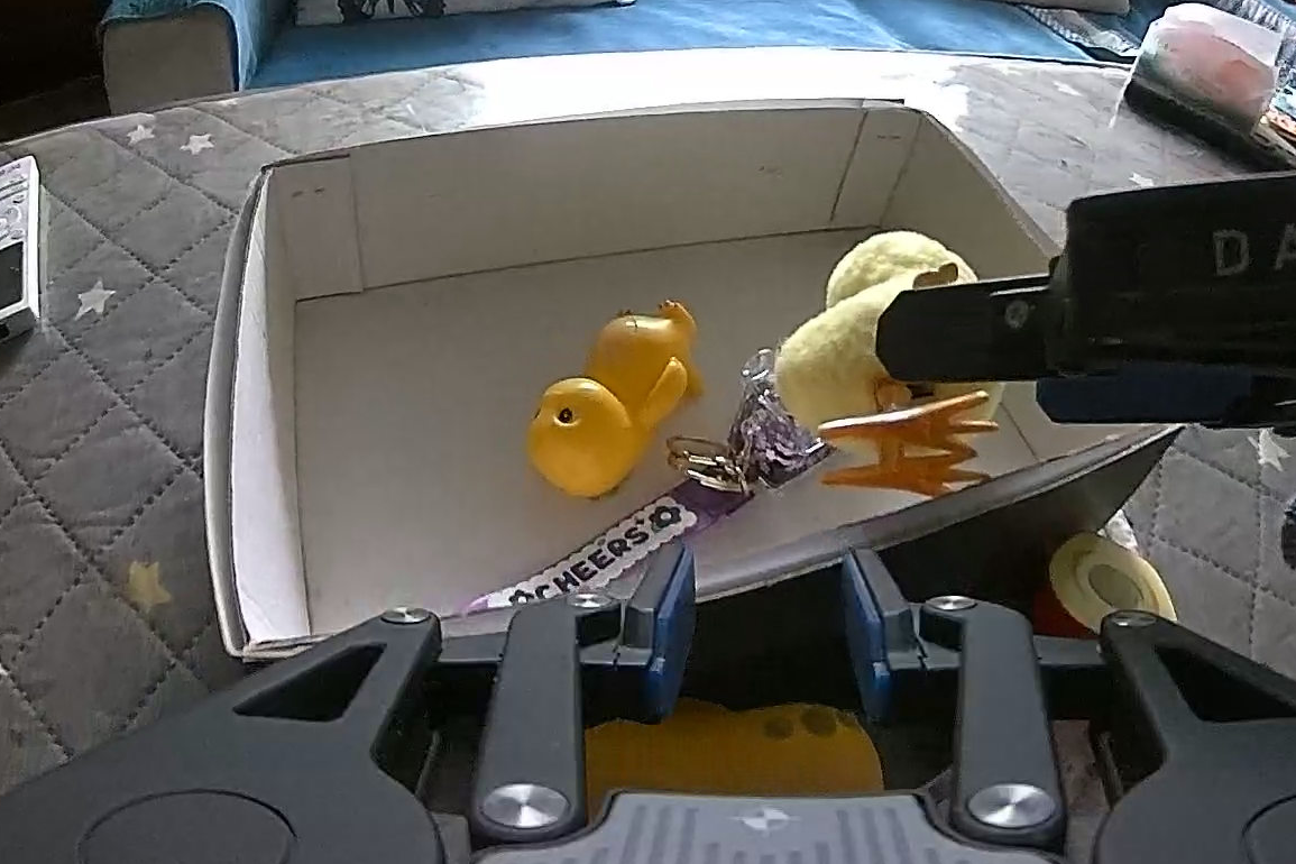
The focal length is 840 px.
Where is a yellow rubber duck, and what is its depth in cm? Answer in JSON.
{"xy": [593, 424], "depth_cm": 24.7}
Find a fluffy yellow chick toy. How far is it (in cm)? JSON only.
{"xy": [835, 388], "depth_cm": 22.2}
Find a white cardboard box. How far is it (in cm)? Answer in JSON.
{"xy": [405, 287], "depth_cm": 31.1}
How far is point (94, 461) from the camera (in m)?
0.234
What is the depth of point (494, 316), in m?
0.312
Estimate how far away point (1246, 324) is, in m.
0.089
